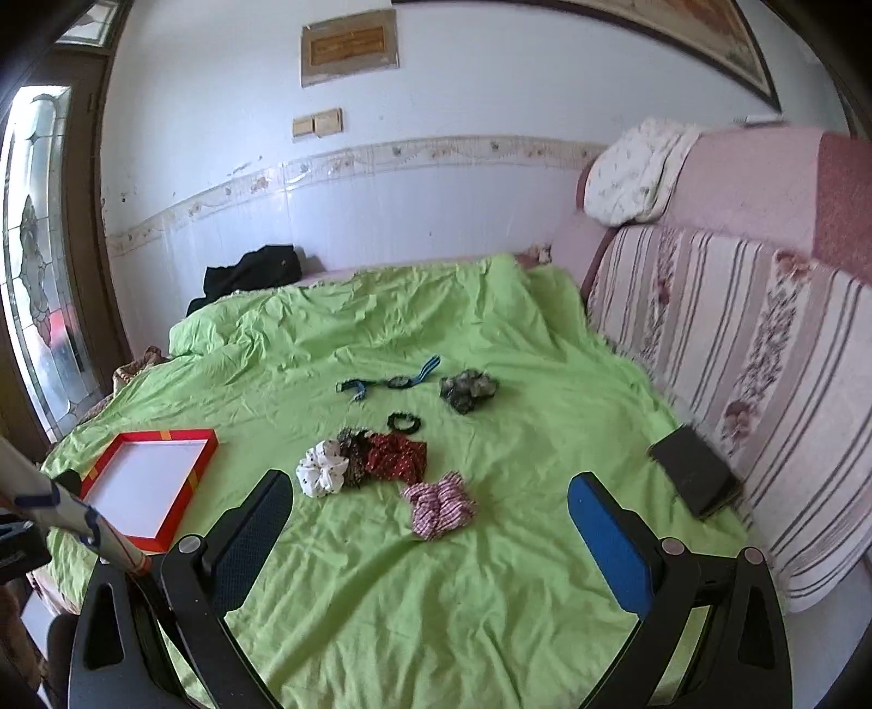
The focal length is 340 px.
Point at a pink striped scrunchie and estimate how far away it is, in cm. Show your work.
Pixel: (439, 505)
Opposite edges: (411, 516), (470, 496)
Apparent size = sqrt((470 - 411)^2 + (516 - 496)^2) = 62 px
Physical size ≈ 6.7 cm
Depth = focal length * physical size / apparent size = 340 * 6.7 / 62 = 36.7 cm
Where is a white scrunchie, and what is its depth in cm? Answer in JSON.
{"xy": [321, 469], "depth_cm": 39.1}
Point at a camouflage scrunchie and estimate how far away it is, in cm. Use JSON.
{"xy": [467, 389], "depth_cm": 51.0}
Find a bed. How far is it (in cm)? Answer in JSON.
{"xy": [381, 599], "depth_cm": 25.8}
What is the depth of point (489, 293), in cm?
70.9
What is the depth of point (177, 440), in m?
0.48
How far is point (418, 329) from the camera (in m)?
0.73
